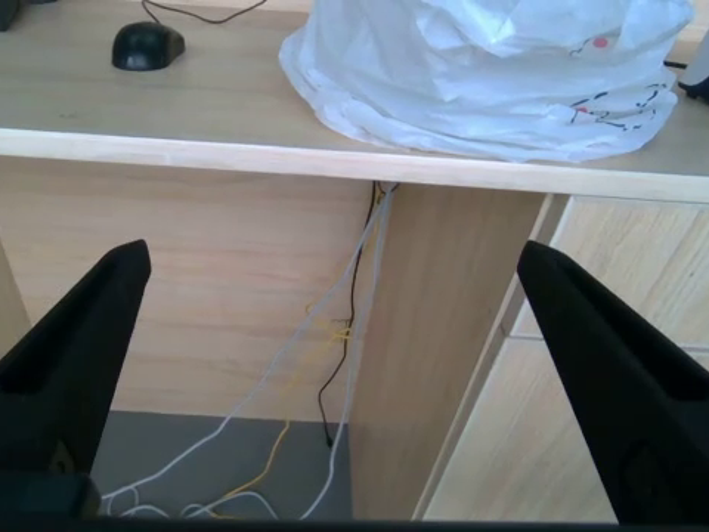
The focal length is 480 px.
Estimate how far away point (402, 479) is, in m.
0.639
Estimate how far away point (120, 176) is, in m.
0.807
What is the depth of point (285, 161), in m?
0.300
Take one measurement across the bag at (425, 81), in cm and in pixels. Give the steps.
Real size ~ 24.1 cm
Endpoints: (290, 81), (675, 81)
Size in the image = 675 - 290 = 385 px
